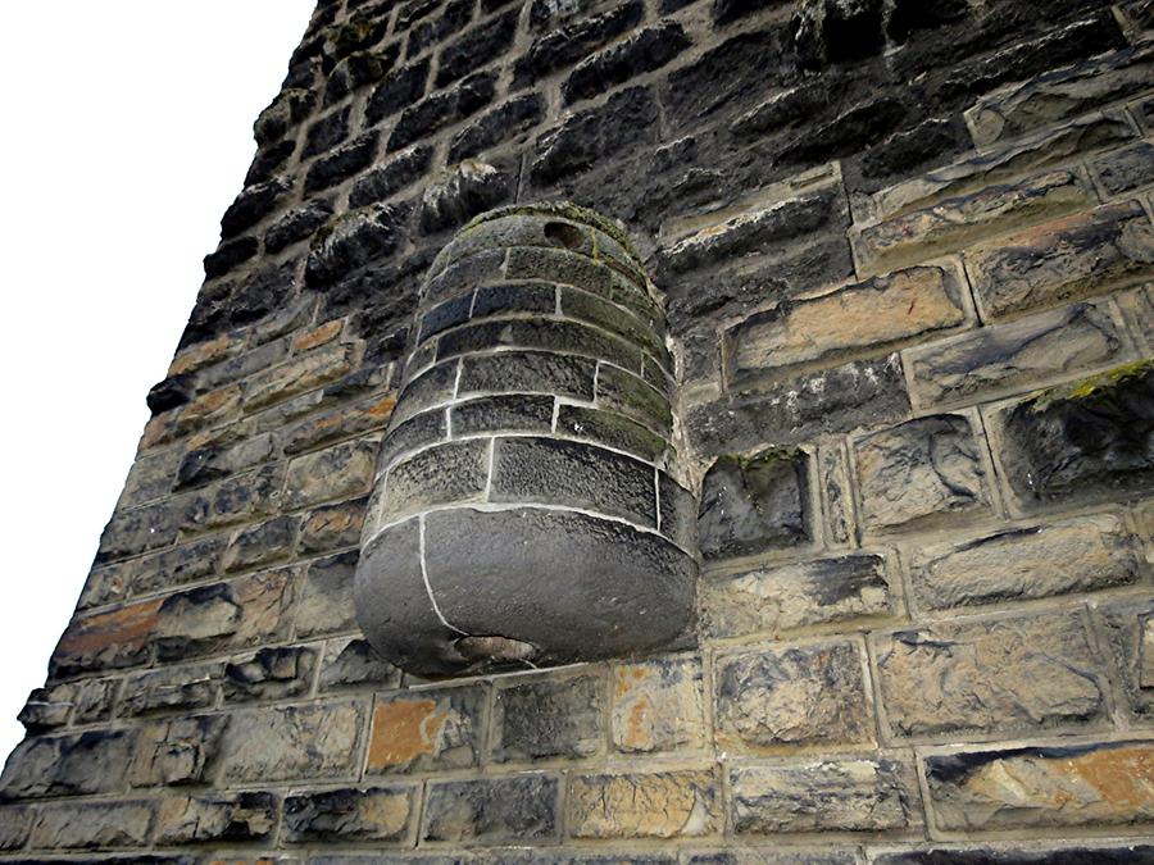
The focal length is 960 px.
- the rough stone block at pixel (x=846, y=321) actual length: 0.49 meters.
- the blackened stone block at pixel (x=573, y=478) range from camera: 1.71 meters.
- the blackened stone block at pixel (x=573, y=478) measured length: 0.29 meters.
